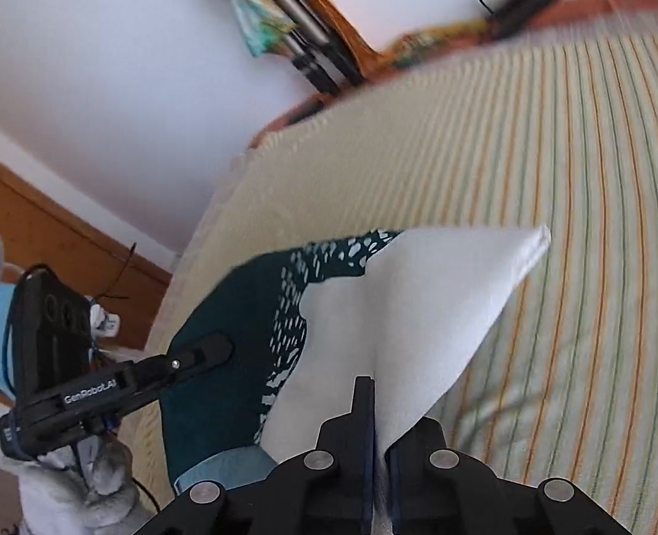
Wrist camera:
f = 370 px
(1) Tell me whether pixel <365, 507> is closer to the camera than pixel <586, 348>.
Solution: yes
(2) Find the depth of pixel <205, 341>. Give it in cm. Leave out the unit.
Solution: 21.4
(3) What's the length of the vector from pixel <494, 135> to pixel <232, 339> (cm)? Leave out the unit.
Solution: 21.0
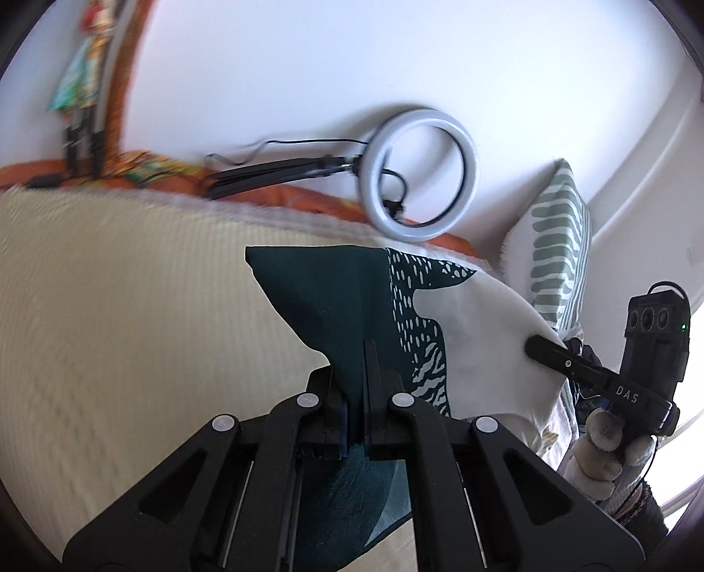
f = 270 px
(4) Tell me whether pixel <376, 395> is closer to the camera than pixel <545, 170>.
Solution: yes
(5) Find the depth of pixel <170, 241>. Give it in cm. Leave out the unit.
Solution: 23.9
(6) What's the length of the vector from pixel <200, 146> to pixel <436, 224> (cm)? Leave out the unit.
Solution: 43.9
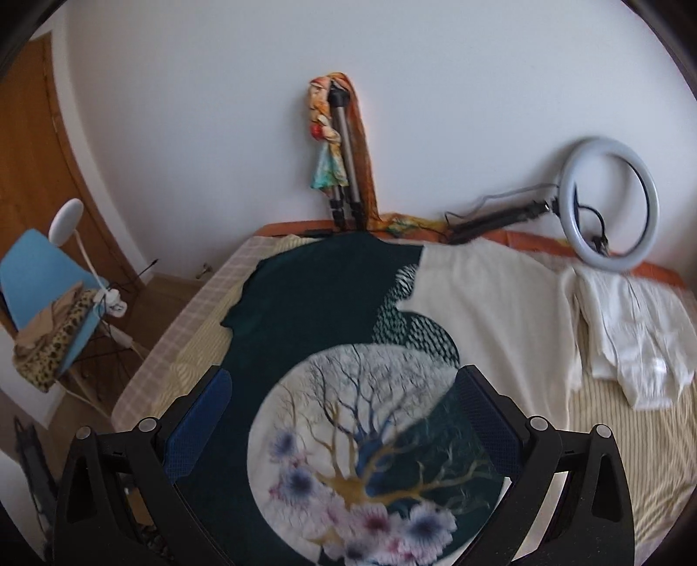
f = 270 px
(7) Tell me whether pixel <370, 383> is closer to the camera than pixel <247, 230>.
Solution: yes
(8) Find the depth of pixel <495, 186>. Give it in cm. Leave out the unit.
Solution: 41.4
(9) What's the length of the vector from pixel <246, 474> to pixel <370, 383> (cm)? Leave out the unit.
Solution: 17.8
